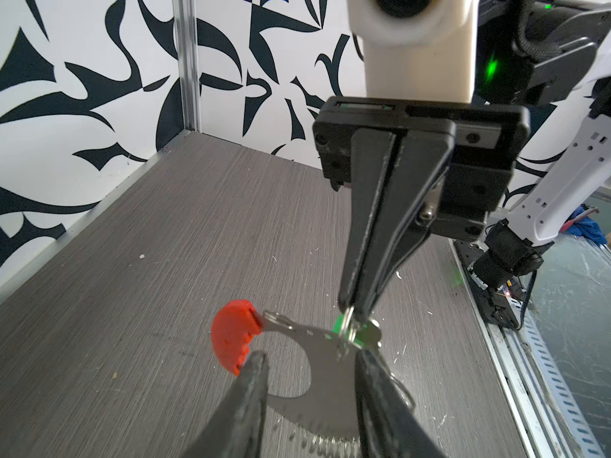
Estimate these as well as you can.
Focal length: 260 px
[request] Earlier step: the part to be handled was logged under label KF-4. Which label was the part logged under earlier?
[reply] KF-4
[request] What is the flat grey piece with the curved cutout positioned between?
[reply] The dark gripper fingers
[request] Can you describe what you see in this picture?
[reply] Above a dark grey table, a robot gripper's dark fingers are at a flat grey piece with a red-orange end, with black-and-white patterned panels behind and part of another robot arm at the right.
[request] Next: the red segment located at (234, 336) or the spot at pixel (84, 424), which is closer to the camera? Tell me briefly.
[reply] The nearer one is the red segment located at (234, 336).
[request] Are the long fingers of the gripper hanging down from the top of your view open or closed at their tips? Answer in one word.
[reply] Closed
